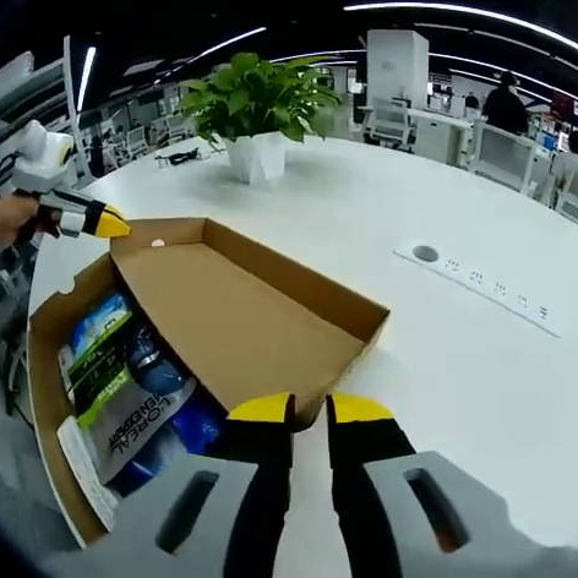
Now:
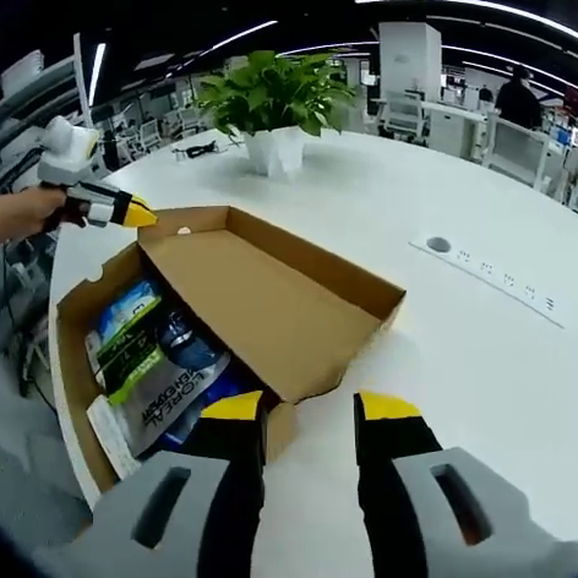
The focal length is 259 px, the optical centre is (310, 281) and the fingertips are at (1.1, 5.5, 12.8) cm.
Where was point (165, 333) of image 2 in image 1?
[134, 352]
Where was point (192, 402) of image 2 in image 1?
[159, 429]
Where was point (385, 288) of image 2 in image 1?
[368, 307]
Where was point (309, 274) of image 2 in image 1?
[286, 292]
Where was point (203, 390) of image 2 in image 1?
[169, 417]
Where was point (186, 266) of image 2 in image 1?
[157, 281]
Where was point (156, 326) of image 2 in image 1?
[125, 343]
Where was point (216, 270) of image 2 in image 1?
[187, 283]
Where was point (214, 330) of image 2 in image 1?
[179, 353]
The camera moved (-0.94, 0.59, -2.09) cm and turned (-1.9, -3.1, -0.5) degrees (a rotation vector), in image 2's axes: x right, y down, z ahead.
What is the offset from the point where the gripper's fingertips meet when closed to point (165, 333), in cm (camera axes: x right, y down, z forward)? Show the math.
Match in image 1: (134, 352)
Lens distortion: too large to triangulate
Estimated depth ~ 22.1 cm
Right of the camera ~ -14.1 cm
Down from the camera ~ 5.1 cm
From the fingertips = (right, down, depth) - fingertips = (-14.1, 5.1, 22.1) - (1.1, 5.5, 12.8) = (-15.2, -0.4, 9.3) cm
Between the fingers? no
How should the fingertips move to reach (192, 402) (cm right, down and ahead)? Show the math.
Match in image 1: (159, 429)
Lens distortion: too large to triangulate
Estimated depth ~ 16.0 cm
Right of the camera ~ -8.5 cm
Down from the camera ~ 8.9 cm
From the fingertips = (right, down, depth) - fingertips = (-8.5, 8.9, 16.0) - (1.1, 5.5, 12.8) = (-9.6, 3.4, 3.2) cm
Between the fingers? no
